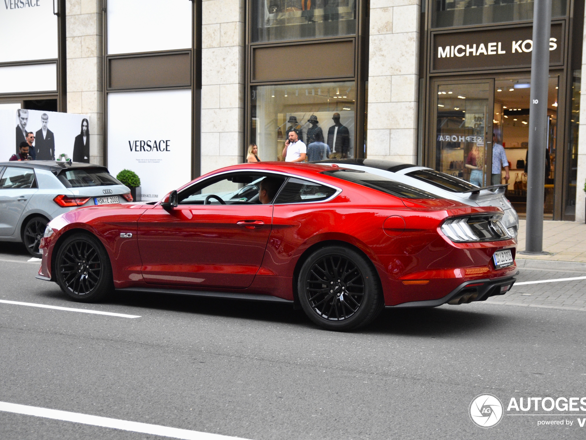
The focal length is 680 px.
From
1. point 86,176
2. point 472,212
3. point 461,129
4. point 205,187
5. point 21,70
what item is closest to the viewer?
point 472,212

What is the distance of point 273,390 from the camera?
14.0 feet

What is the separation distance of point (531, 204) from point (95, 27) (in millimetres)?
15054

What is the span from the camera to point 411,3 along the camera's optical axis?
16.4 m

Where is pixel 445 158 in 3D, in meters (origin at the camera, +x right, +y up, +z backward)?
(3.74, 1.51, -16.51)

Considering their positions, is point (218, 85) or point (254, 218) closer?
point (254, 218)

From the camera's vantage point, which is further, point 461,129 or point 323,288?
point 461,129

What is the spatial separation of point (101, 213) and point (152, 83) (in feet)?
45.5

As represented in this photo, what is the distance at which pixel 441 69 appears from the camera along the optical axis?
1634 centimetres

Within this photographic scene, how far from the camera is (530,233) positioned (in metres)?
10.4

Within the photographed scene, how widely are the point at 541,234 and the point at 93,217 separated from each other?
6.76 meters

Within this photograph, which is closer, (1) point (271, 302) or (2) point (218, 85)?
(1) point (271, 302)

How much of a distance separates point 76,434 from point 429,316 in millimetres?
3804

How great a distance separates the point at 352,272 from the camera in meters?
5.60

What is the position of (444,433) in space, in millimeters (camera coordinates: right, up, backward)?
(794, -1120, -3542)

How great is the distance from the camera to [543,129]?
10.5 metres

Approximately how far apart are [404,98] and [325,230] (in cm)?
1150

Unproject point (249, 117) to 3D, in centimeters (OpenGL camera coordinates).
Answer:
(-121, 283, -1875)

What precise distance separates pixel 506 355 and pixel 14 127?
1561 centimetres

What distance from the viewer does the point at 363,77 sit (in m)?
17.2

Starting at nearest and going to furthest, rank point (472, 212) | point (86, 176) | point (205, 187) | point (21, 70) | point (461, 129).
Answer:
point (472, 212) < point (205, 187) < point (86, 176) < point (461, 129) < point (21, 70)

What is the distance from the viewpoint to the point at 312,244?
5.76 metres

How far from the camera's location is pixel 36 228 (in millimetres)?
10986
